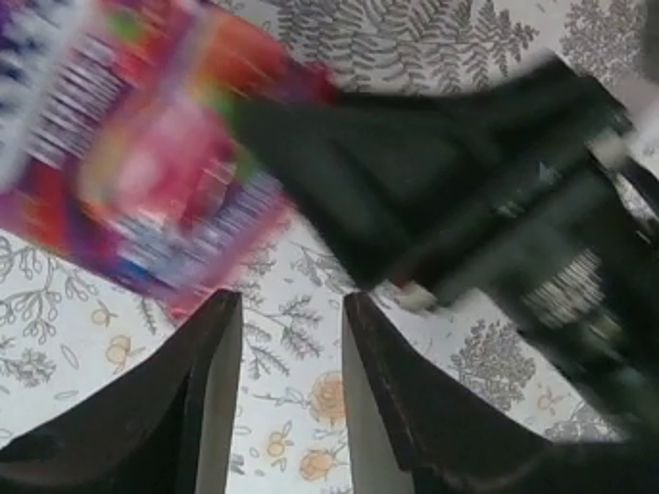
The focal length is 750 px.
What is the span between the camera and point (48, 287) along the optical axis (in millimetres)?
343

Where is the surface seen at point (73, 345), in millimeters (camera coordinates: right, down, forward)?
(-121, 46, 351)

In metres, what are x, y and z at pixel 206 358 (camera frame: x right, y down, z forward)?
(-0.017, 0.015, 0.105)

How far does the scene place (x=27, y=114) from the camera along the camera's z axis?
0.307 m

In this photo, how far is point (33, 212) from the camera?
32.3 cm

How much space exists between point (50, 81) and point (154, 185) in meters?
0.061

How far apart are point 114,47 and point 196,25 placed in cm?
3.5

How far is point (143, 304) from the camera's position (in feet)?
1.182

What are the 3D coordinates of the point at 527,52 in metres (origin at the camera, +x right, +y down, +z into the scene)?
(0.111, -0.110, 0.419)

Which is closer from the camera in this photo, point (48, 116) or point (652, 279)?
point (652, 279)

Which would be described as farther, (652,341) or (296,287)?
(296,287)

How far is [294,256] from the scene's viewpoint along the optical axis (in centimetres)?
38.6

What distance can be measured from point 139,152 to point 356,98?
9.5 cm

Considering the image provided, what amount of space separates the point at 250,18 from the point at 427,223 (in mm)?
165

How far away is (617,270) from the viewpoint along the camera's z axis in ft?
0.843

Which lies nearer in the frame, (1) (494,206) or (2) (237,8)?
(1) (494,206)

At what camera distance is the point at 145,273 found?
1.123 ft

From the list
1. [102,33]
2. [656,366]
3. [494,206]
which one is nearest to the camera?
[494,206]

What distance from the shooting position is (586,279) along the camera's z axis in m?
0.256

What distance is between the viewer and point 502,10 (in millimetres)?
409

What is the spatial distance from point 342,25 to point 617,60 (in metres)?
0.178

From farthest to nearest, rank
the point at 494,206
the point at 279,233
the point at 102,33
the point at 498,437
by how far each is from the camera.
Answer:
the point at 279,233, the point at 102,33, the point at 494,206, the point at 498,437
